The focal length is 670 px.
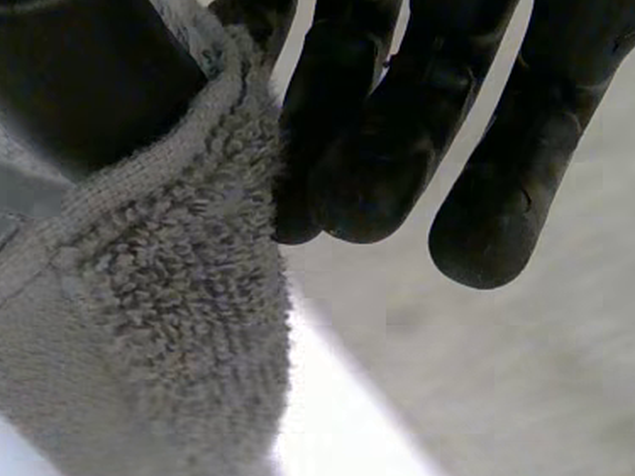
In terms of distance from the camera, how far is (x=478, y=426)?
591 mm

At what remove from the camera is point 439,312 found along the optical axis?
0.603 metres

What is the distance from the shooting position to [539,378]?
56.4cm

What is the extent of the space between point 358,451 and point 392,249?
191 millimetres

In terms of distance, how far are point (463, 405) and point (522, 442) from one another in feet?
0.190

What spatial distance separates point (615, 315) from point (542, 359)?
0.221 feet

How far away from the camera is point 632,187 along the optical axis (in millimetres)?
525

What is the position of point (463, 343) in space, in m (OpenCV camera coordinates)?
(0.128, 0.093, 0.594)

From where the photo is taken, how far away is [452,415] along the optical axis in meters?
0.601

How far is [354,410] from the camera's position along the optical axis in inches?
21.72

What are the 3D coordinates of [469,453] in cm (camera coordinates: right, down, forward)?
(13.7, 19.4, 59.5)

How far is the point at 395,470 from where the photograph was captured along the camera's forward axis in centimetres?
53.1

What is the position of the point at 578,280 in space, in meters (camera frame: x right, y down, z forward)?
(0.208, 0.035, 0.546)

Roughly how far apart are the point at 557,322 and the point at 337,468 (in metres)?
0.218

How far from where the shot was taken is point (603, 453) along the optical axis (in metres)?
0.541

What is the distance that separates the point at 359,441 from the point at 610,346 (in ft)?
0.694

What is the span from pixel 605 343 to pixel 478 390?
0.369 feet

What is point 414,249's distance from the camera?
61.1 cm
